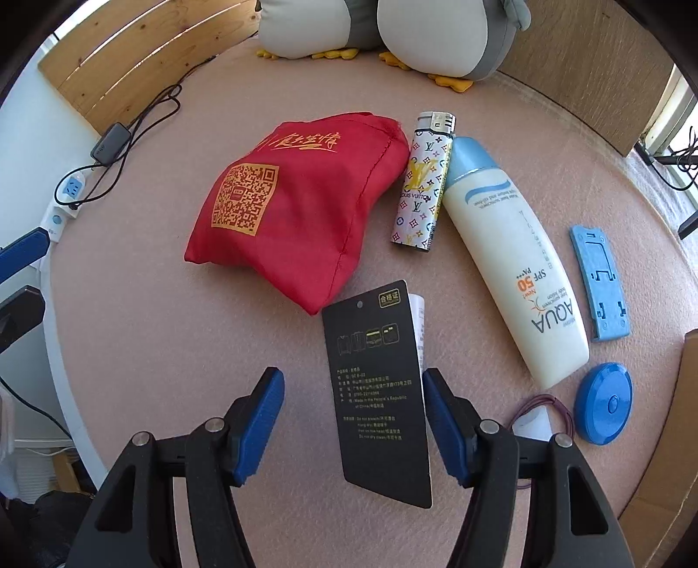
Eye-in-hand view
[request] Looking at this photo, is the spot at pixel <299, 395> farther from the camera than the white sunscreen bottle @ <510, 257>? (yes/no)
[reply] Yes.
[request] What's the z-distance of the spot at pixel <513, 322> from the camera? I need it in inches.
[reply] 4.3
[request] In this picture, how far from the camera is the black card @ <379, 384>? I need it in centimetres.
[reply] 11.1
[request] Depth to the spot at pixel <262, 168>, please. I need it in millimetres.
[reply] 112
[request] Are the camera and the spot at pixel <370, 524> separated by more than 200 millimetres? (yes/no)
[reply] No.
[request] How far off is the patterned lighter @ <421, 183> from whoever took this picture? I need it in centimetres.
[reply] 12.5
